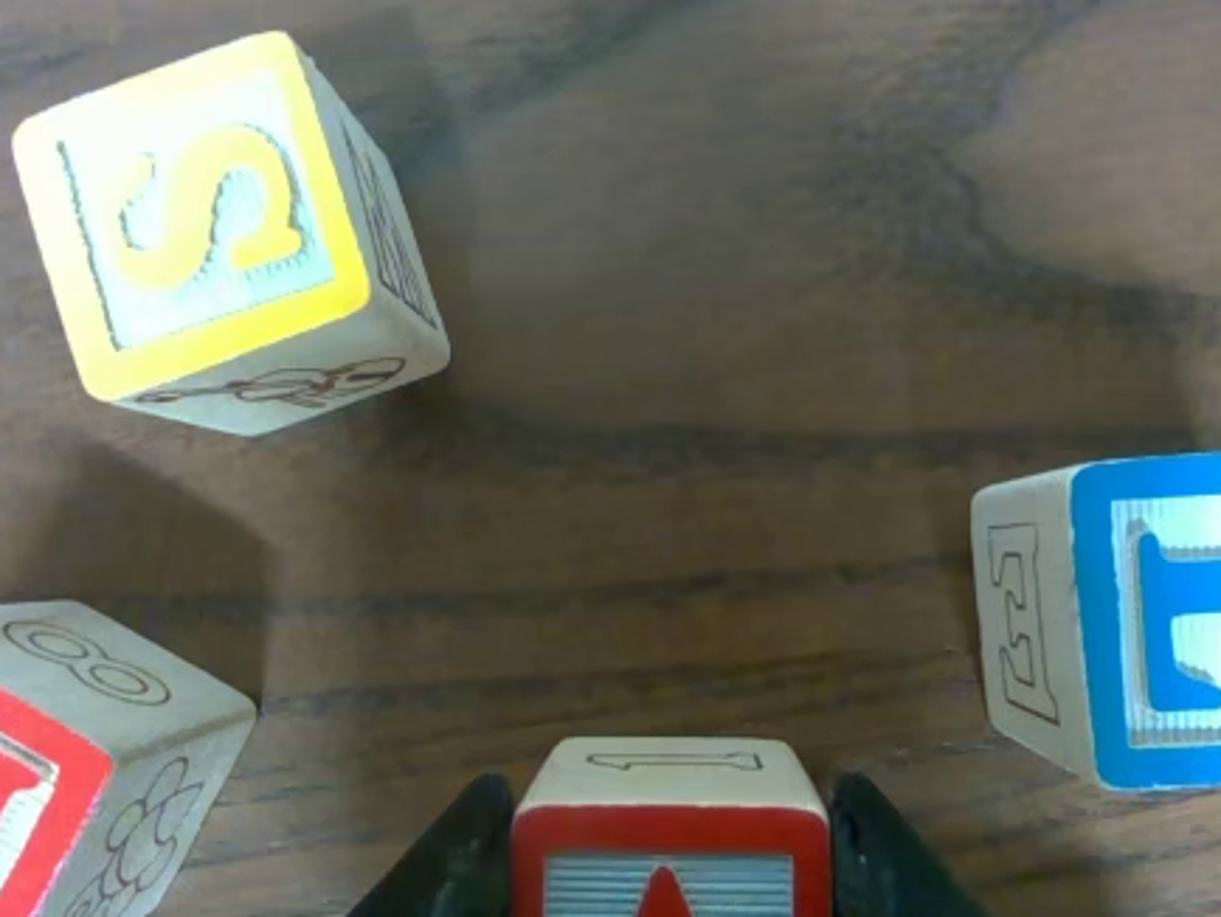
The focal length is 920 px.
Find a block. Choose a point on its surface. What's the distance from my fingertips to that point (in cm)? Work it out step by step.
Where the fingertips would meet: at (647, 830), depth ~ 9.5 cm
Block: at (246, 308), depth ~ 8.7 cm
Ahead = object depth - fingertip depth = 8.7 - 9.5 = -0.8 cm
Right of the fingertips ~ -3.8 cm
Down from the fingertips ~ -5.3 cm
Distance = sqrt(ahead**2 + right**2 + down**2) = sqrt((-0.8)**2 + (-3.8)**2 + (-5.3)**2) = 6.6 cm
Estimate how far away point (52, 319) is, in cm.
11.9
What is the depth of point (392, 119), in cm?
11.9
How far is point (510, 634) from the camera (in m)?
0.115
